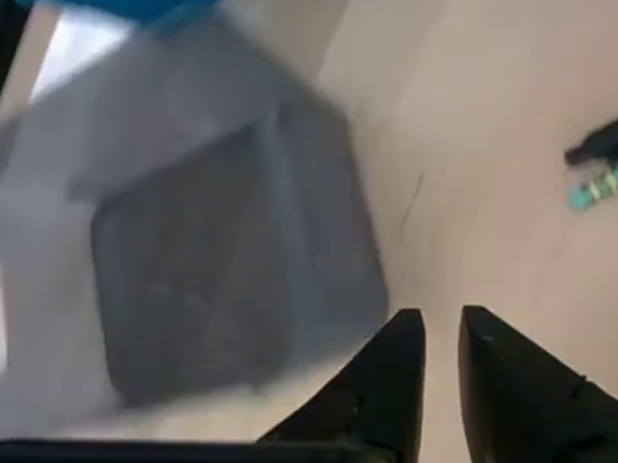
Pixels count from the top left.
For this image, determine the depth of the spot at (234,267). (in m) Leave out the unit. 0.296
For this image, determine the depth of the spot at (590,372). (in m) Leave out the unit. 0.198
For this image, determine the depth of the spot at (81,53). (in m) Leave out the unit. 0.382
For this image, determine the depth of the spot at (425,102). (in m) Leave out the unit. 0.247
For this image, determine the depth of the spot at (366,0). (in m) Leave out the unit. 0.269
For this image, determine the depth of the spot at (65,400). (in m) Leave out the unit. 0.309
